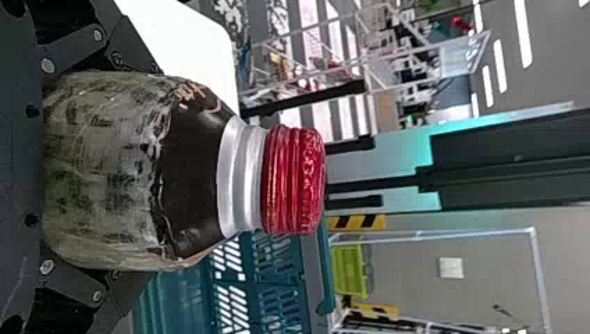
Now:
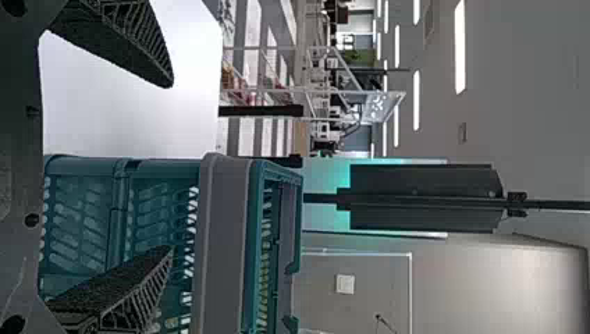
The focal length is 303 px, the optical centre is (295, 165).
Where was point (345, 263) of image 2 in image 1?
[447, 246]
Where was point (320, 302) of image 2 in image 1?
[424, 289]
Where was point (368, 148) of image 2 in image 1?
[468, 100]
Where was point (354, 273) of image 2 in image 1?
[461, 255]
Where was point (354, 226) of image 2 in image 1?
[445, 207]
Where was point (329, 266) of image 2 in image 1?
[427, 250]
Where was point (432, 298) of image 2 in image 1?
[574, 281]
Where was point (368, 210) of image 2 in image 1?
[458, 188]
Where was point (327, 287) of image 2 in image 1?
[430, 272]
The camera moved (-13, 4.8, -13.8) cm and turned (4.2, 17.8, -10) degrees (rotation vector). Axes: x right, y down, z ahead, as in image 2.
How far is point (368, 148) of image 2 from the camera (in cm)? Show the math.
In image 1: (468, 100)
Lens distortion: small
Without the rotation = (468, 100) rotated by (-4.2, -17.8, 10) degrees = (364, 149)
Shift in x = 364 - 368 = -4 px, too small to triangulate
Depth ≈ 630.7 cm
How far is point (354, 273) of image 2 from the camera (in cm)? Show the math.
In image 1: (461, 255)
Lens distortion: small
Without the rotation = (461, 255) rotated by (-4.2, -17.8, 10) degrees = (339, 287)
Shift in x = 339 - 354 = -15 px
Pixels from centre = 339 - 295 = 44 px
Depth = (focal length * move right - pixels from centre * move ahead) / shift = (303 * (-13) - 44 * (-13.8)) / (-15) = (-3939 - (-607.2)) / (-15) = -3331.8 / (-15) = 222.1 cm
